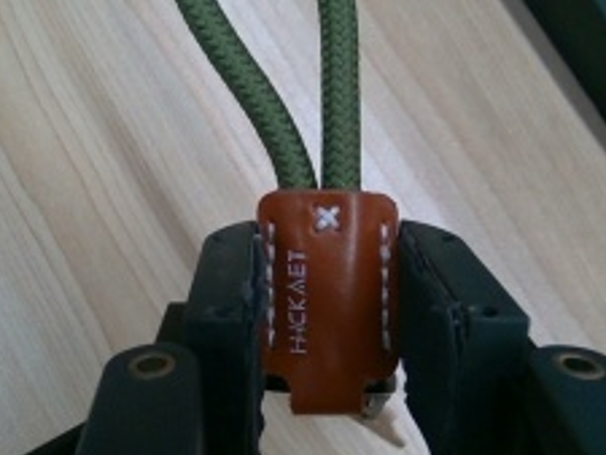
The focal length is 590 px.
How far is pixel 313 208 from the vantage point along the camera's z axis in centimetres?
9.5

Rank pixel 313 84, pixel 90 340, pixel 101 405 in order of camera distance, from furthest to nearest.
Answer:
pixel 313 84 > pixel 90 340 > pixel 101 405

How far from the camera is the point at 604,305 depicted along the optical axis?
0.688ft

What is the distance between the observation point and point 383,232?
0.319 ft

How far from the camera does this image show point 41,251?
0.198 meters

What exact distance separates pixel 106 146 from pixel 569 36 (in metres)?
0.171

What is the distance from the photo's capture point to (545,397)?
0.067m

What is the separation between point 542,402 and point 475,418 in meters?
0.013

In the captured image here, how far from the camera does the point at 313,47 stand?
0.713 ft

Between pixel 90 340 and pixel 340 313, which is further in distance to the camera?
pixel 90 340

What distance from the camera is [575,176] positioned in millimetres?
217

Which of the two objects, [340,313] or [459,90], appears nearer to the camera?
[340,313]

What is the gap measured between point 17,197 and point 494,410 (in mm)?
178

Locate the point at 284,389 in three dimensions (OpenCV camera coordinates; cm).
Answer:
(-0.3, 2.7, 9.8)

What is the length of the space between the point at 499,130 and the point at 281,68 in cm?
8.3

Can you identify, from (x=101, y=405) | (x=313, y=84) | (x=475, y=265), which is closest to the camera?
(x=101, y=405)

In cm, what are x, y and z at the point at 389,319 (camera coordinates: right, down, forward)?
(1.4, 1.5, 9.7)

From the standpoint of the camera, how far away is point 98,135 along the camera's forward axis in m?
0.206

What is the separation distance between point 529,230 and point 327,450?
0.105m

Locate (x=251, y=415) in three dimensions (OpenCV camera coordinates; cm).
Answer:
(-0.7, 2.5, 7.8)

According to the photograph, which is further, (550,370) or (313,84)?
(313,84)

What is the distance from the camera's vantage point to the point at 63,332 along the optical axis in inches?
7.64
